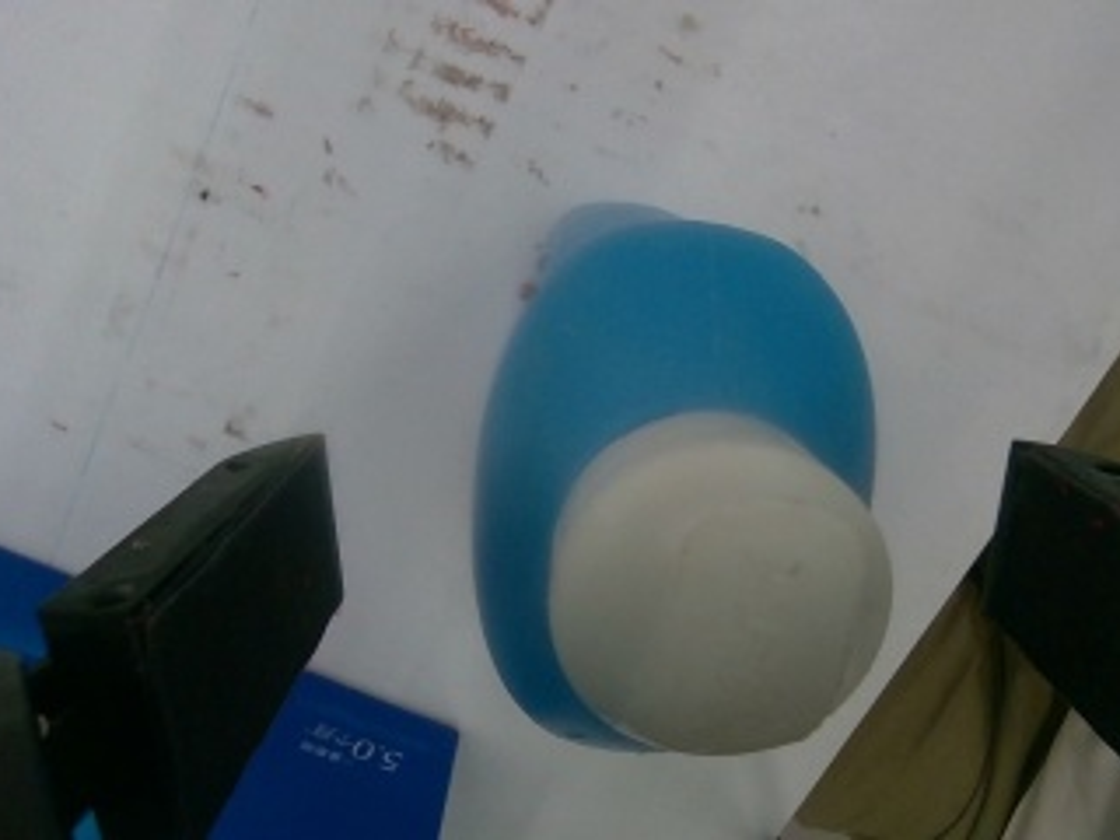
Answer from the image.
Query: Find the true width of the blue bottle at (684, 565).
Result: Around 1.9 inches across.
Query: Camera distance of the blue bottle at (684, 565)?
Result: The camera is 2.4 inches from the blue bottle at (684, 565).
